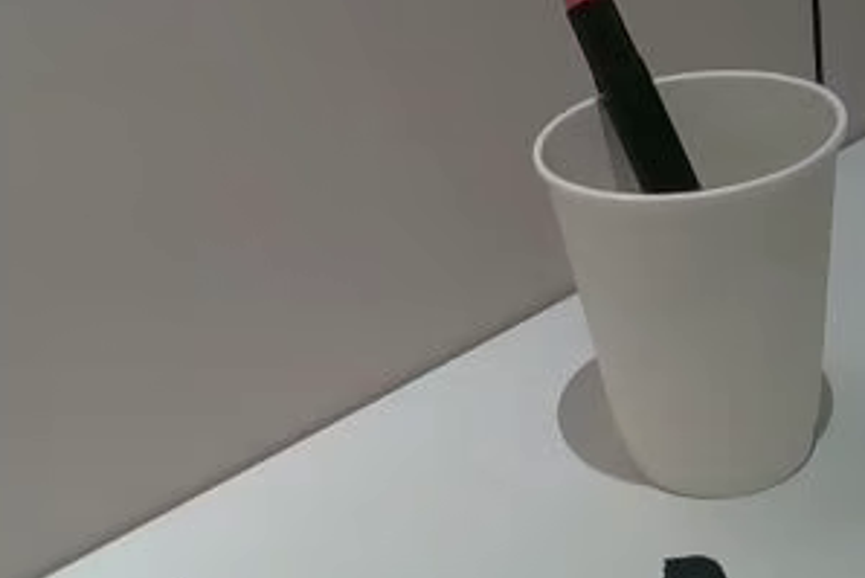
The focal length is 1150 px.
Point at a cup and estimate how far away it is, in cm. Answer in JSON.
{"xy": [700, 283], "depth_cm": 29.4}
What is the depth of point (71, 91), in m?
0.34
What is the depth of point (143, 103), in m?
0.36
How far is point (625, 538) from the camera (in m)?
0.35
